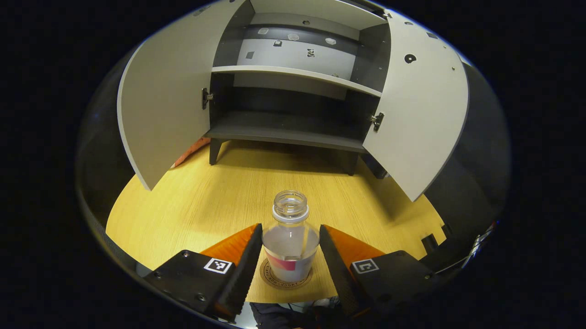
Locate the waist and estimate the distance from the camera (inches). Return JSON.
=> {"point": null, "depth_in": null}
Point to a light wooden table, then give the depth in inches. Return JSON.
=> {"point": [201, 206], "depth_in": 11}
Locate the white-doored cabinet with one point. Return JSON.
=> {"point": [293, 87]}
